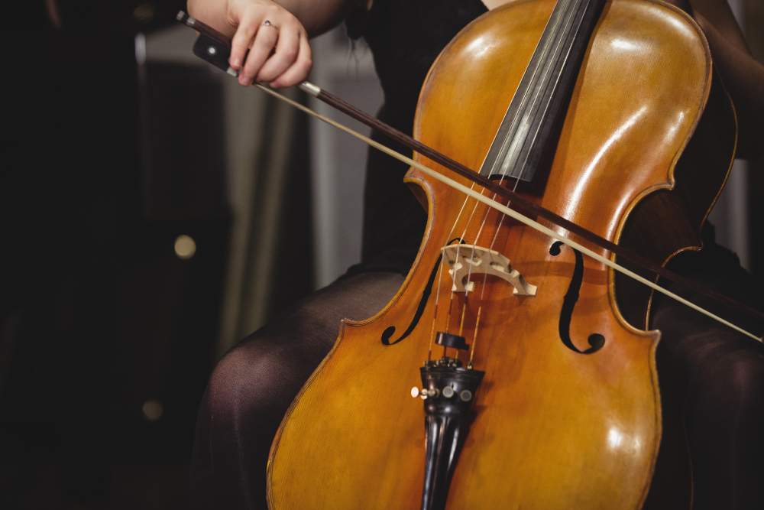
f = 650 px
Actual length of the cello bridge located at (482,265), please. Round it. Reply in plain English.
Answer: The span of the cello bridge located at (482,265) along its longest direction is 4 inches.
